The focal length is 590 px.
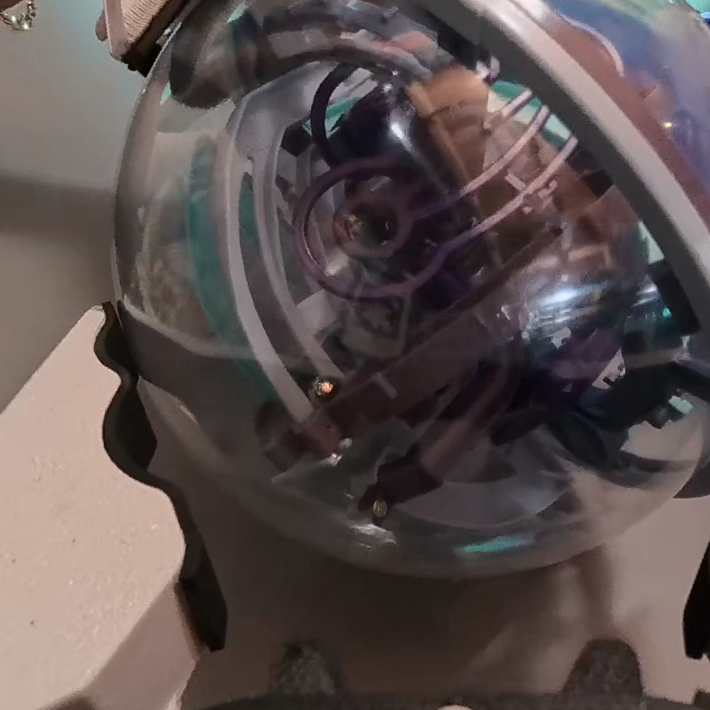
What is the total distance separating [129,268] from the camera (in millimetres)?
124

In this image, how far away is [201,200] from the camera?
0.362 ft

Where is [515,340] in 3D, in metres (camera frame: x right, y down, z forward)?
(0.026, -0.003, 0.091)

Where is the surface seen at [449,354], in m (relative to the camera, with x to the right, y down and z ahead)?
(0.016, -0.001, 0.095)

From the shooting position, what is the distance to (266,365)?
0.11m

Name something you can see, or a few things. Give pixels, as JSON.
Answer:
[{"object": "seam band", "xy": [579, 91]}]

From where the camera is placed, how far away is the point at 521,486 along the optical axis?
10.4 centimetres

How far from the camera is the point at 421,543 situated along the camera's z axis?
11.4 cm

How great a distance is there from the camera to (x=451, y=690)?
0.545ft

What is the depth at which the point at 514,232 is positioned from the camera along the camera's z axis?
0.09 meters

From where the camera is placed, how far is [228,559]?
7.70 inches
